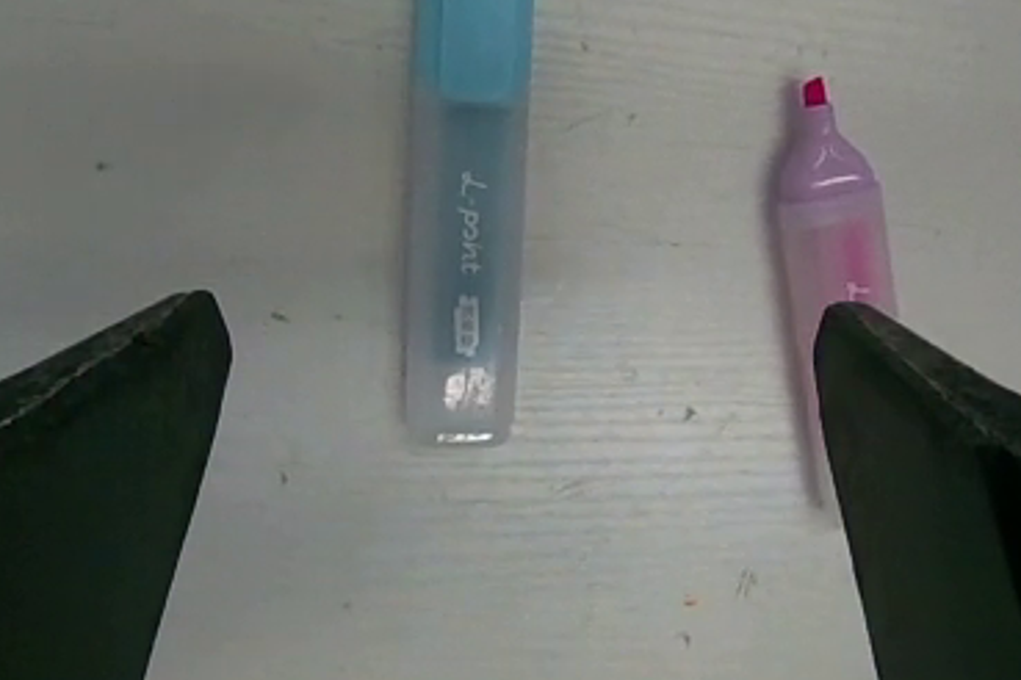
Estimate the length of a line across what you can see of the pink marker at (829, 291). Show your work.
Actual size ≈ 2.3 cm
Opposite edges: (789, 297), (891, 284)
Size in the image = sqrt((891 - 789)^2 + (297 - 284)^2) = 103 px
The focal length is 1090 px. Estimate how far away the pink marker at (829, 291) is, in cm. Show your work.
Depth = focal length * actual size / size in the image = 1090 * 2.3 / 103 = 24.3 cm
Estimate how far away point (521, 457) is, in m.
0.244
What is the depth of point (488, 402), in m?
0.238
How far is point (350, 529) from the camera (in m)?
0.239
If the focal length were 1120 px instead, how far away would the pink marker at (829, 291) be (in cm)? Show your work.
Depth = focal length * actual size / size in the image = 1120 * 2.3 / 103 = 25.0 cm
